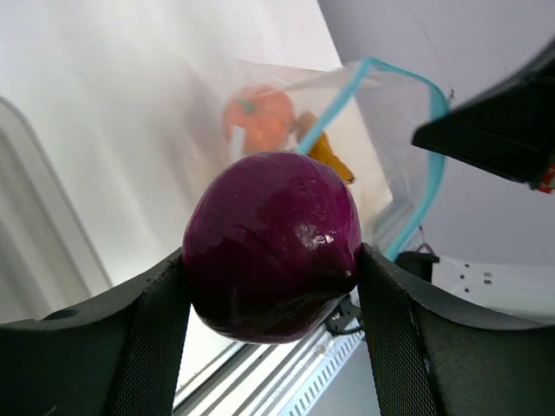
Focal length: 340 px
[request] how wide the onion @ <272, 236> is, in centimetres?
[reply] 6.5 centimetres.
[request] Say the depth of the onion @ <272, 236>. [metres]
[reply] 0.109 metres.
